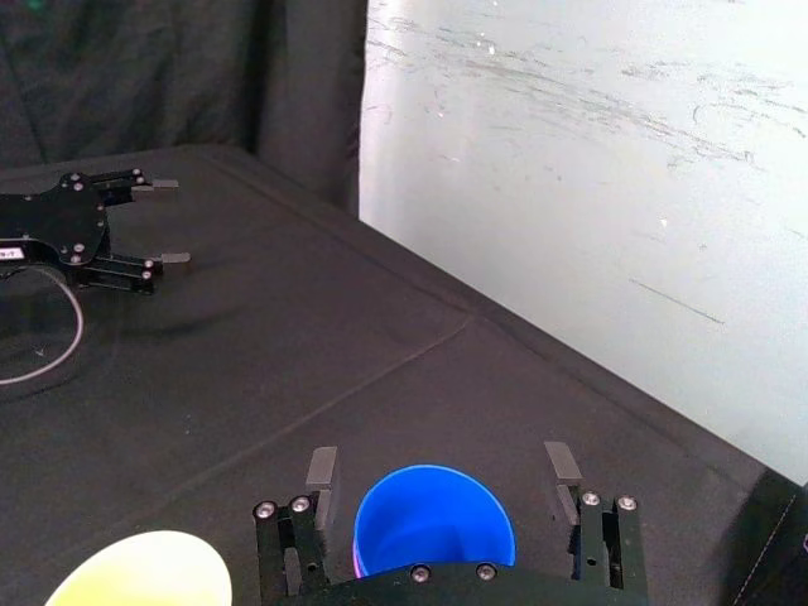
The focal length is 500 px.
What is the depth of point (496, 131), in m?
0.750
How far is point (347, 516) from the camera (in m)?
0.298
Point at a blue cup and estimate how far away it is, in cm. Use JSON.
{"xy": [427, 514], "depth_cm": 24.5}
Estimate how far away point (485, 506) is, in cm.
22.4
